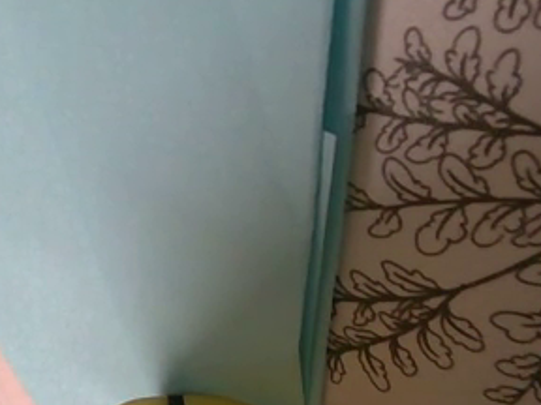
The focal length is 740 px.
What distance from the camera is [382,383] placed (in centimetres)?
7.7

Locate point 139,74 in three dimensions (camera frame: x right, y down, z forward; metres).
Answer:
(-0.014, -0.013, 0.075)

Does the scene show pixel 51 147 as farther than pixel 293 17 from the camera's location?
Yes

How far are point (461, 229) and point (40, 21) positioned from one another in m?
0.049

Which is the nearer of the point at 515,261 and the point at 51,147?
the point at 515,261

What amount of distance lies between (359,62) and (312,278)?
23 millimetres

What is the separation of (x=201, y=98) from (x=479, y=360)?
0.036 m

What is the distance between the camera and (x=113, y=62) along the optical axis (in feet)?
0.249

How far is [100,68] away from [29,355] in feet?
0.169

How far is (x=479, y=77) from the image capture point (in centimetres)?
6.0

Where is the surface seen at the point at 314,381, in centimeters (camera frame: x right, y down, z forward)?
(0.5, 1.9, 8.2)

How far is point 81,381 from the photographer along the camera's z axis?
10.3 cm

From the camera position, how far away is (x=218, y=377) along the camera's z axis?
0.286ft

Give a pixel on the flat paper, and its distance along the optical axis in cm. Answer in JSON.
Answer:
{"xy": [94, 44], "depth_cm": 7.6}

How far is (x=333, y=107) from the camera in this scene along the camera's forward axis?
0.218 ft

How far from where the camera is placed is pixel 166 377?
0.302 feet

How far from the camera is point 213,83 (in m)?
0.071
